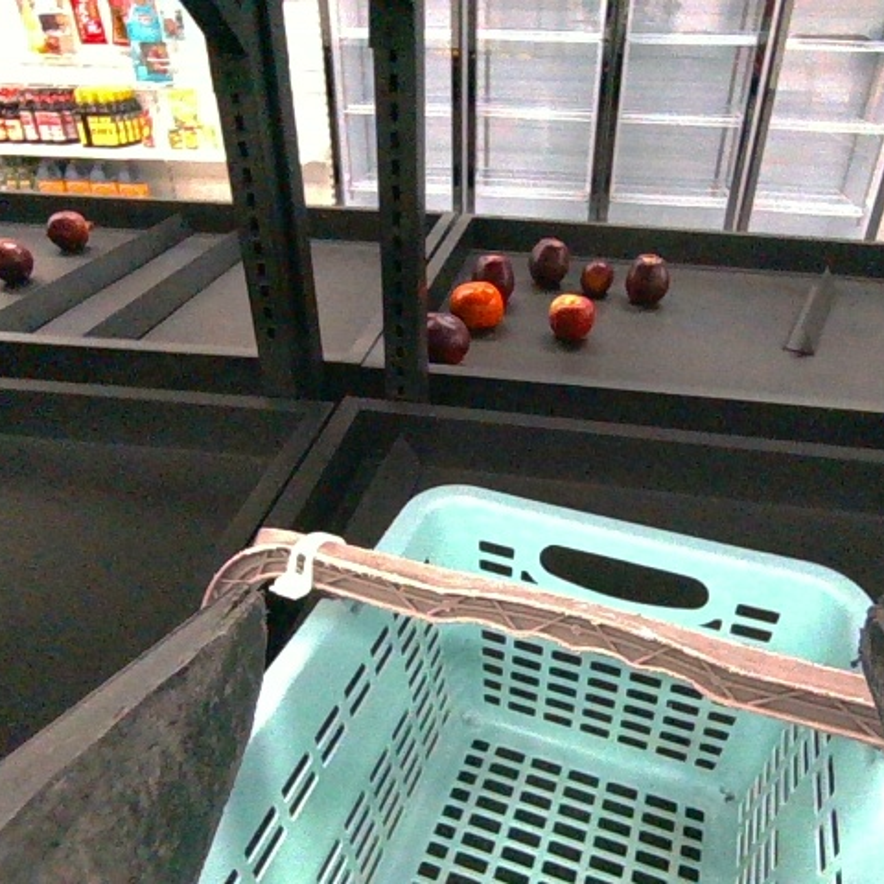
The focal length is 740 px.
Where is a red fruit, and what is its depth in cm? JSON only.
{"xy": [571, 312], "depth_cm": 123.2}
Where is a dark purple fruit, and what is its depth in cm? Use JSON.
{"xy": [551, 256], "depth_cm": 147.1}
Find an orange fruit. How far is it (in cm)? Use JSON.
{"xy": [477, 302], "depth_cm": 124.4}
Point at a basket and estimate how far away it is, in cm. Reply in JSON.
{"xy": [418, 750], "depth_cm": 47.9}
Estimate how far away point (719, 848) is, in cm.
46.9
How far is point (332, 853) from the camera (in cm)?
38.3
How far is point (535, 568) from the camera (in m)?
0.49
